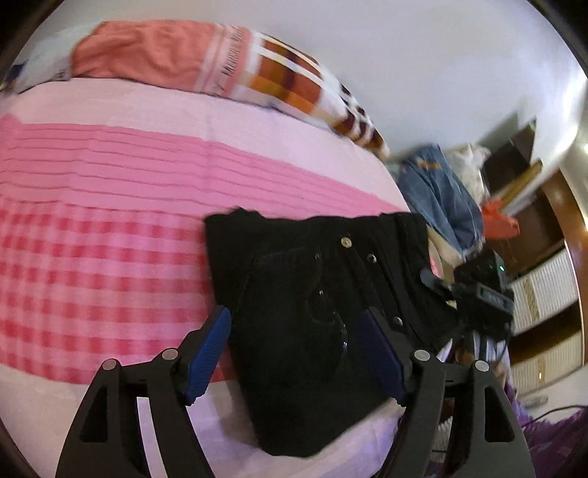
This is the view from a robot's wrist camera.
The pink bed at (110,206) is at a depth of 167 millimetres.
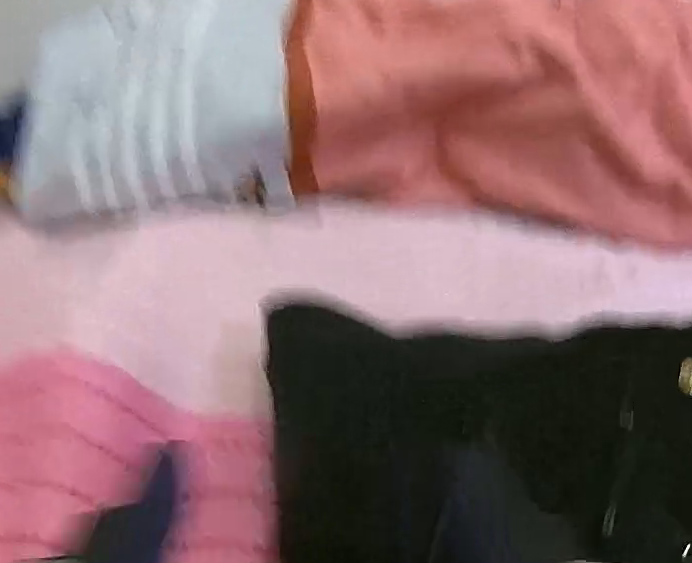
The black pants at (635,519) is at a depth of 154 millimetres.
